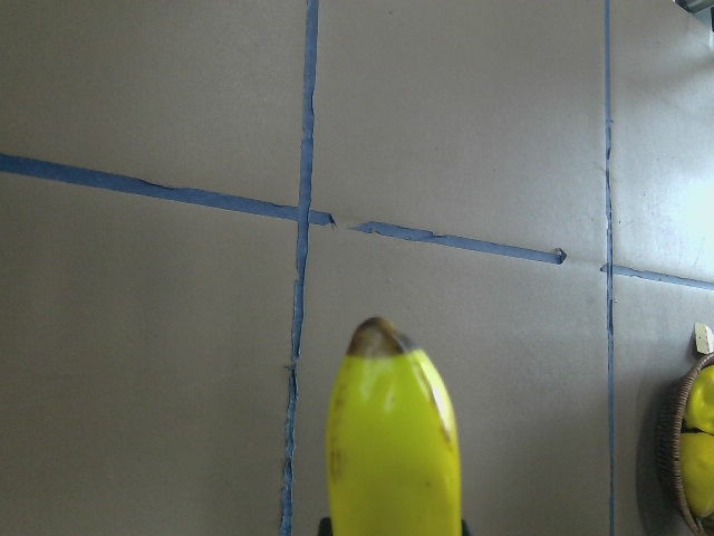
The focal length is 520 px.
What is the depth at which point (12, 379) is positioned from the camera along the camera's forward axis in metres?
0.27

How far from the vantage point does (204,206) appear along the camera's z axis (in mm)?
337

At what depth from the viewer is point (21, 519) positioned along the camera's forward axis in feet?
0.89

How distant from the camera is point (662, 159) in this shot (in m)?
0.68

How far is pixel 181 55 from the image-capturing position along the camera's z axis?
0.34 m

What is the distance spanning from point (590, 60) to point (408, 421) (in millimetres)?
611

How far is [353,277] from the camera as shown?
0.40 metres

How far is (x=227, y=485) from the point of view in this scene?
0.33 m

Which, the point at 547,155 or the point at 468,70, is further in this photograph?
the point at 547,155

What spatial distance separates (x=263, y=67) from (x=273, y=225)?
112 mm

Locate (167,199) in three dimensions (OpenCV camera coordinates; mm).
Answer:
(-118, -45, 324)

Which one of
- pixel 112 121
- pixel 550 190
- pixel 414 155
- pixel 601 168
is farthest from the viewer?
pixel 601 168

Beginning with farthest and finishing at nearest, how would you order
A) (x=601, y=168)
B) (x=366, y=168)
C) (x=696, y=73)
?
(x=696, y=73)
(x=601, y=168)
(x=366, y=168)

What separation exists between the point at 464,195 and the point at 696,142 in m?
0.48

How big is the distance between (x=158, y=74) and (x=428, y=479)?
0.30m

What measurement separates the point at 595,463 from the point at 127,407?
0.48 metres

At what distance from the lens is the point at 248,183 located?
1.165ft

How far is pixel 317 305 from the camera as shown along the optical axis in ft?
1.24

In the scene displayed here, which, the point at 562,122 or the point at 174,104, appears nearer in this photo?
the point at 174,104

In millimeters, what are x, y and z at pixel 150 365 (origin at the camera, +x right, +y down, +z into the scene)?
(-125, 57, 312)

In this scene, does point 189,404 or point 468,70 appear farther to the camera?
point 468,70

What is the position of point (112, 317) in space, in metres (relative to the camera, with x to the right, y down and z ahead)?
(-0.143, 0.027, 0.303)

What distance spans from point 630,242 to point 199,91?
0.52 metres
